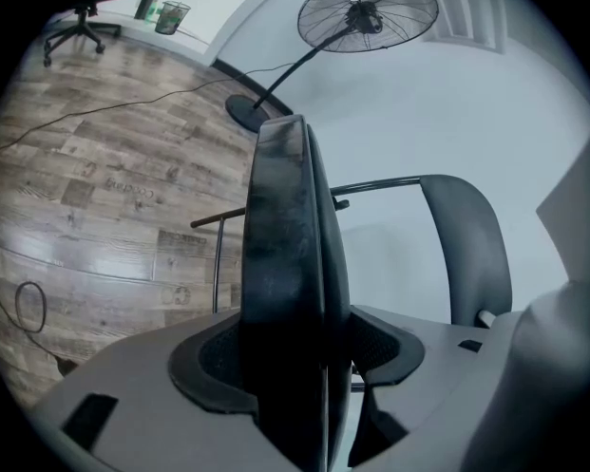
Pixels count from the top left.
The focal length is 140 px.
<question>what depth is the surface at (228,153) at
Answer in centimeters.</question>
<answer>71.1</answer>
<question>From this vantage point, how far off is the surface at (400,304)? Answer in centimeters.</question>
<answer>44.5</answer>
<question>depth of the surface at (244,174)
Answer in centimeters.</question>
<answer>77.1</answer>
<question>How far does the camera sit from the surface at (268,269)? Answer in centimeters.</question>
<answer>9.0</answer>
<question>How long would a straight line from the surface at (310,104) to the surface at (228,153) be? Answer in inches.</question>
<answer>39.3</answer>
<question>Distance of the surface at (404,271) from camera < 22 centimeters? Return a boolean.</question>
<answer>False</answer>
